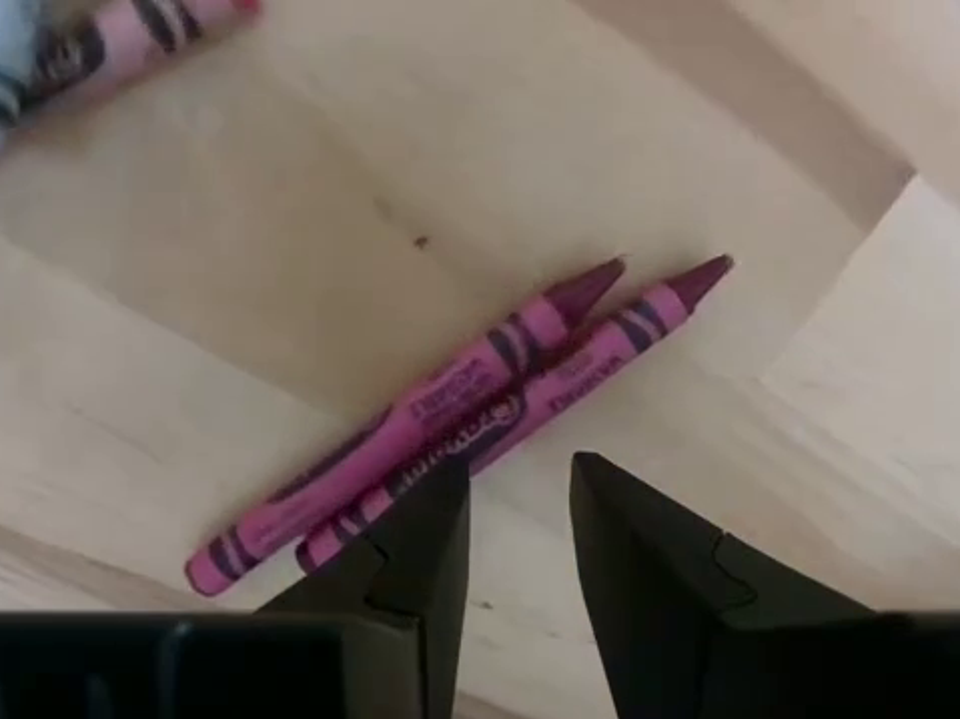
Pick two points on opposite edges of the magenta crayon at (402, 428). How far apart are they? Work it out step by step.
Real span ≈ 9.3 cm
Endpoints: (191, 581), (622, 271)
Span in the image = √((622 − 191)² + (581 − 271)²) = 531 px
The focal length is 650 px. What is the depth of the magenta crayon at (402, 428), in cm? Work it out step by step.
Depth = focal length × real span ÷ span in the image = 650 × 9.3 ÷ 531 = 11.4 cm
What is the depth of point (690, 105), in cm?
10.7
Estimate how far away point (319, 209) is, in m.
0.104
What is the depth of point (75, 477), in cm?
11.2
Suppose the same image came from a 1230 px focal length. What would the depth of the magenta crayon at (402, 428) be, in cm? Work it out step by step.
Depth = focal length × real span ÷ span in the image = 1230 × 9.3 ÷ 531 = 21.5 cm
